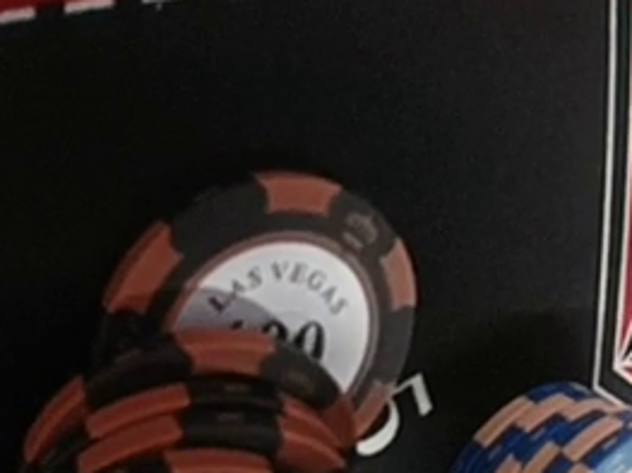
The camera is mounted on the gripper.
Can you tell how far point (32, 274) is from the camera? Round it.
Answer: Depth: 8 cm.
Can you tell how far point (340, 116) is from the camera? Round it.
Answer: Depth: 9 cm.
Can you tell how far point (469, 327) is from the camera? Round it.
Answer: Depth: 11 cm.
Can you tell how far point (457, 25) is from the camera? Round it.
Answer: Depth: 9 cm.
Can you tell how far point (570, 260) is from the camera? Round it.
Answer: Depth: 12 cm.
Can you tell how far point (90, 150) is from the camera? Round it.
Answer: Depth: 8 cm.
